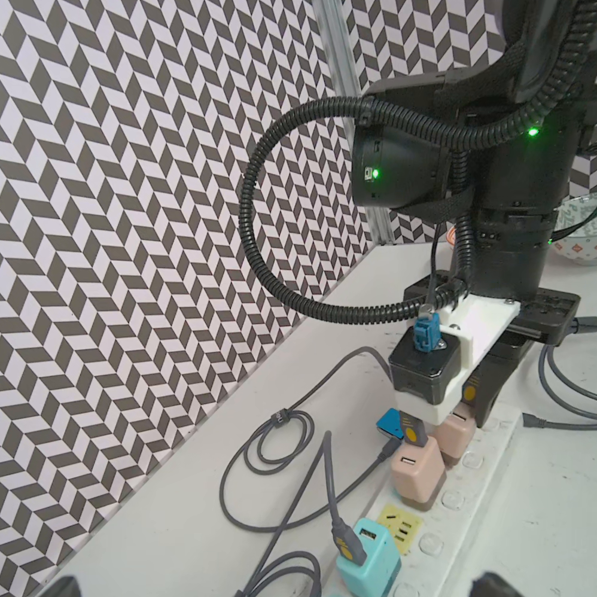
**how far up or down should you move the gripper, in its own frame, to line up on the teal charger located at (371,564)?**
Move 16.8 cm down.

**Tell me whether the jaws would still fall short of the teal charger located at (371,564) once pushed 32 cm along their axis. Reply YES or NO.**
NO.

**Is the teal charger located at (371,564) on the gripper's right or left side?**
Right, as far as I can tell.

